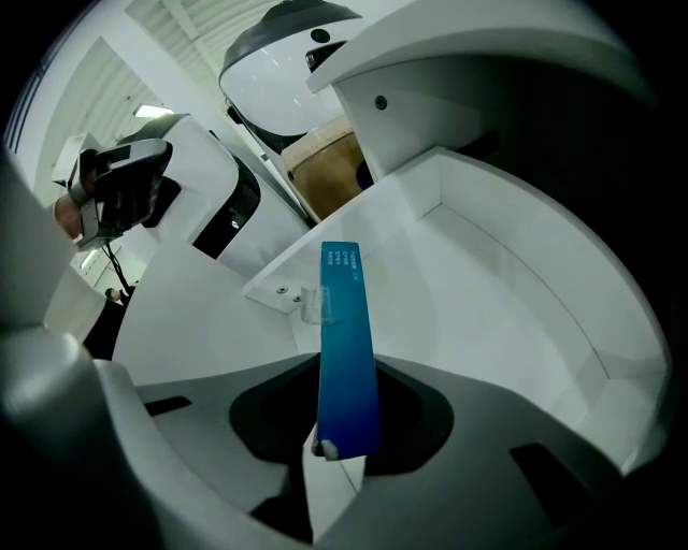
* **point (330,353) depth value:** 8.6 cm
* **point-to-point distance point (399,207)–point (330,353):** 18.0 cm
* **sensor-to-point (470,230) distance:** 17.2 cm
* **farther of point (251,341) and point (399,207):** Point (399,207)
